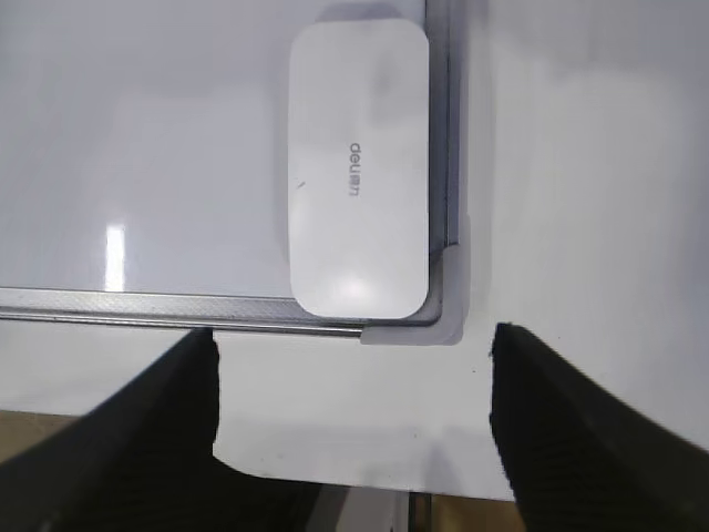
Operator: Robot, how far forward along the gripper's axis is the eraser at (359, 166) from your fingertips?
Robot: Close to 13.0 centimeters.
